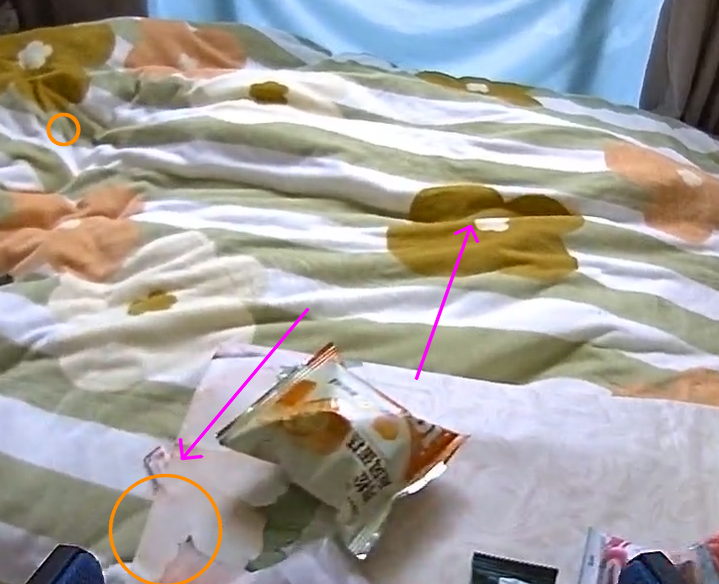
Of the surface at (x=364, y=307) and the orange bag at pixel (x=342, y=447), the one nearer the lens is the orange bag at pixel (x=342, y=447).
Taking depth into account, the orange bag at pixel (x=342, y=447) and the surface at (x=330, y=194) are 62.0 centimeters apart.
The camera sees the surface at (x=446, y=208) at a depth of 88.6 centimeters.
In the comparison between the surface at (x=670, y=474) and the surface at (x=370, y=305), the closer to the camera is the surface at (x=670, y=474).
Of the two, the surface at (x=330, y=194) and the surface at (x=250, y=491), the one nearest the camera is the surface at (x=250, y=491).
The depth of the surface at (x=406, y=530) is 35.2 centimeters.
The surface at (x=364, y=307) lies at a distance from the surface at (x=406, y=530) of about 40.8 centimeters.
